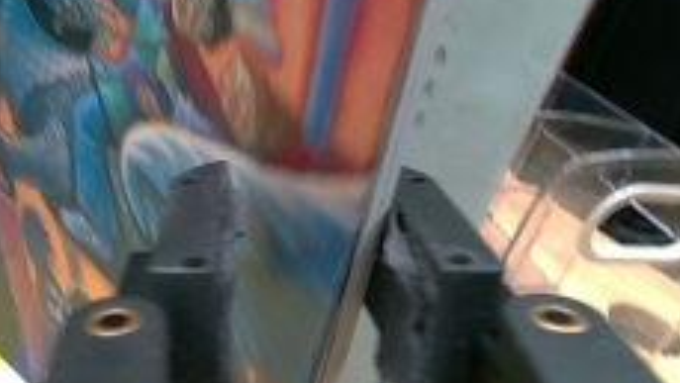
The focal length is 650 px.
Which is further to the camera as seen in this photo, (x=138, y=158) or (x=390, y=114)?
(x=138, y=158)

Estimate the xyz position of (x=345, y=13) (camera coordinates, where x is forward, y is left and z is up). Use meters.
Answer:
(0.096, -0.001, 0.026)

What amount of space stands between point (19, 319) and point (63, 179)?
0.213 ft

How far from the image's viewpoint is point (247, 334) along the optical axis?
0.343 feet

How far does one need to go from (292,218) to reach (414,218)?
1.7 centimetres

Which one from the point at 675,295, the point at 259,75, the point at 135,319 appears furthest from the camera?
the point at 675,295

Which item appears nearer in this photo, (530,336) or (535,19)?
(530,336)

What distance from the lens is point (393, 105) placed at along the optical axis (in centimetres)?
8.5

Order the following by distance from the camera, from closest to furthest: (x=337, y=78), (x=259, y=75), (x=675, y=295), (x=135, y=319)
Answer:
(x=135, y=319), (x=337, y=78), (x=259, y=75), (x=675, y=295)

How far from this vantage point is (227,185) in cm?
9.4

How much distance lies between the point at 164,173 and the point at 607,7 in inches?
83.80

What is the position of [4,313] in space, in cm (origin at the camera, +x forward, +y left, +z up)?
(19.6, 10.8, -4.0)

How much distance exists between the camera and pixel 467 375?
0.261 ft

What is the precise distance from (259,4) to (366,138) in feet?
0.121

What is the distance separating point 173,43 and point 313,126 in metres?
0.035

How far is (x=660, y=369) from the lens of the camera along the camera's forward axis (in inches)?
16.52

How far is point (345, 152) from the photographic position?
85 millimetres

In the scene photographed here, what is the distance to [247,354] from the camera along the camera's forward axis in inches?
4.18

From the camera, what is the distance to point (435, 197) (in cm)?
9.4

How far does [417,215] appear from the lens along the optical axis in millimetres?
88

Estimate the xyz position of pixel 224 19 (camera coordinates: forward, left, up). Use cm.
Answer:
(11.0, 2.0, 3.0)

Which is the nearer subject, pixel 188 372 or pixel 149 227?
pixel 188 372
